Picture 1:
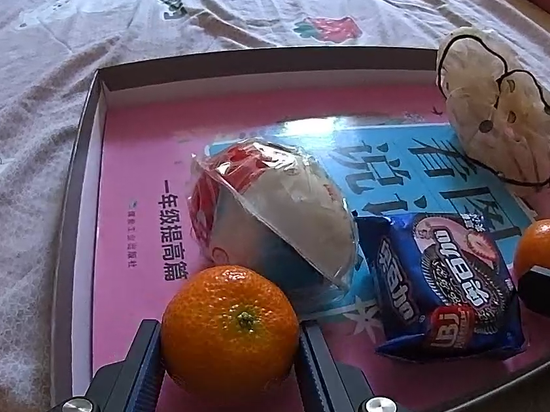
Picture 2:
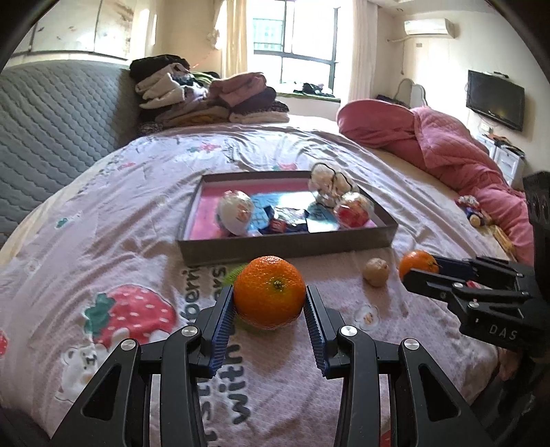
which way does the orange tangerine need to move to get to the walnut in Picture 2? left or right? right
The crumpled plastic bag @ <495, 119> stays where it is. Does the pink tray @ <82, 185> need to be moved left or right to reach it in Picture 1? right
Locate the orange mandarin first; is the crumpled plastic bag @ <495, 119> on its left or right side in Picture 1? right
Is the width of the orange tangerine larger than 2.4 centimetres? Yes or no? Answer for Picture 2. yes
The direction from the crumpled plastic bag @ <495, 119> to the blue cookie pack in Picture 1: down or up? down
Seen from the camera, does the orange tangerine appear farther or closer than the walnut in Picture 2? closer
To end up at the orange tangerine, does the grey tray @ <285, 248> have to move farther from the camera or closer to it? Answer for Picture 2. closer
